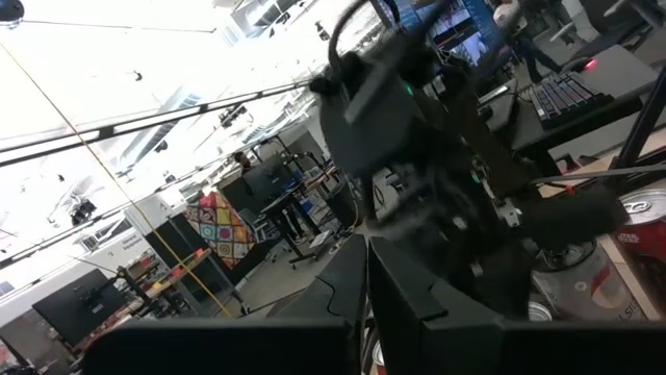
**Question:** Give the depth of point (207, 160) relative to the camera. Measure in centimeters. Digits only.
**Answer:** 534.3

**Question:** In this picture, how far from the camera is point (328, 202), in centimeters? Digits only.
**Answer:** 478.5

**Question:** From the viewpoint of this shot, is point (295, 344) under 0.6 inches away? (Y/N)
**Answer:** N

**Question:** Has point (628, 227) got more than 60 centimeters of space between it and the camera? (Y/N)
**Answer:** N

